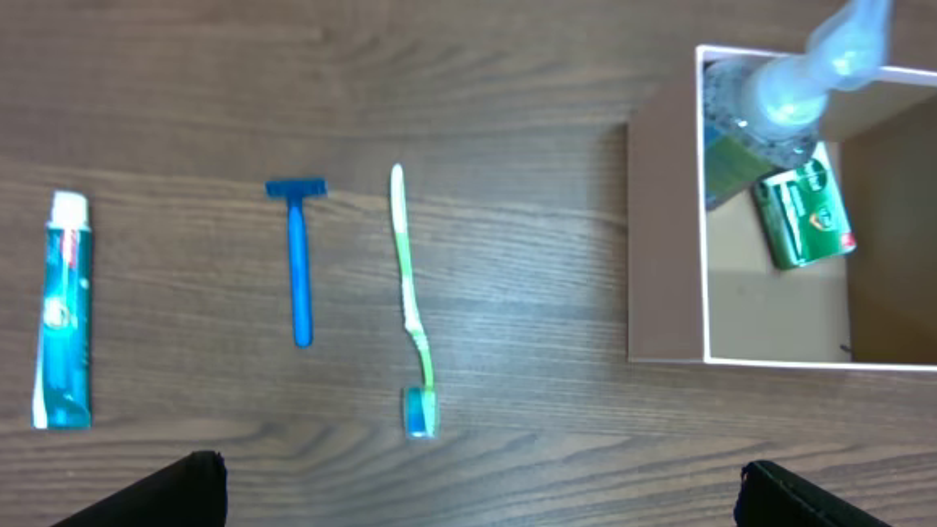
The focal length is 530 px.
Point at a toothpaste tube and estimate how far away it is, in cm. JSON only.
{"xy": [60, 411], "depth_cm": 32.1}
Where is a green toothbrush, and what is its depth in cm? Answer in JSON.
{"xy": [420, 396], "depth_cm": 34.9}
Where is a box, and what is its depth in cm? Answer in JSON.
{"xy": [887, 307], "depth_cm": 37.7}
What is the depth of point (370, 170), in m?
0.377
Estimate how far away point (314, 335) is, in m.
0.356
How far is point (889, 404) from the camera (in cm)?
40.9
